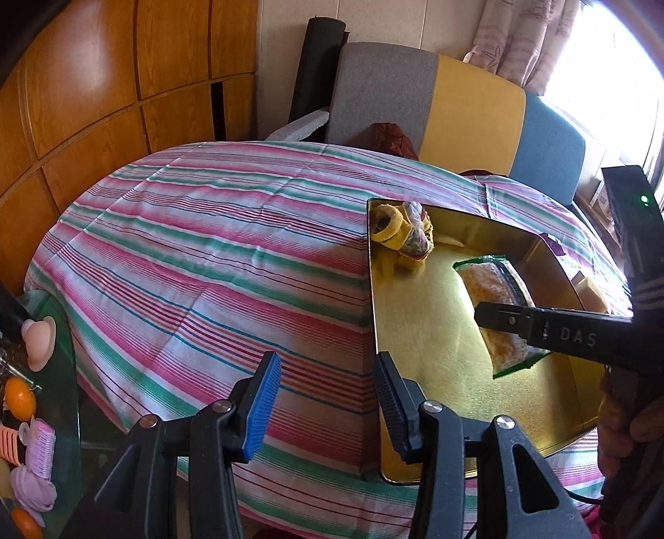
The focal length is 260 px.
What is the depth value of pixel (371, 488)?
13.7 cm
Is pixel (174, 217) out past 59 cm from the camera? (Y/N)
N
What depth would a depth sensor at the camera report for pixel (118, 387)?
15.8 cm
